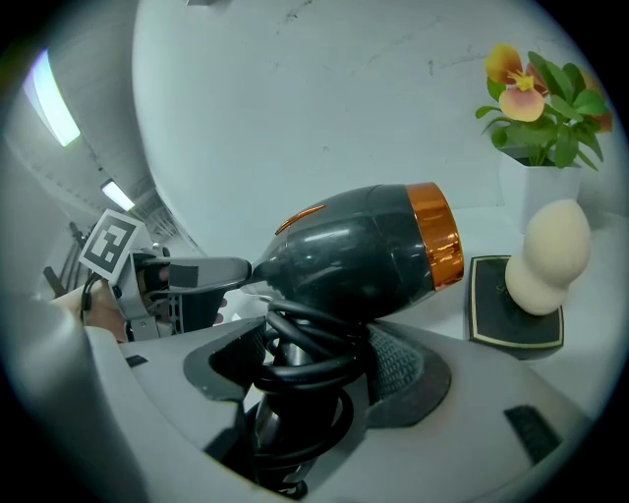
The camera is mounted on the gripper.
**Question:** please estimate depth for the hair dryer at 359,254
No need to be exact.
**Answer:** approx. 0.08 metres

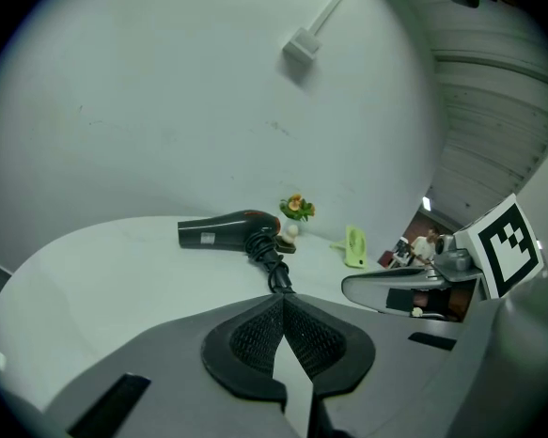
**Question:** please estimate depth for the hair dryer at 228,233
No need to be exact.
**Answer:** approx. 0.29 metres

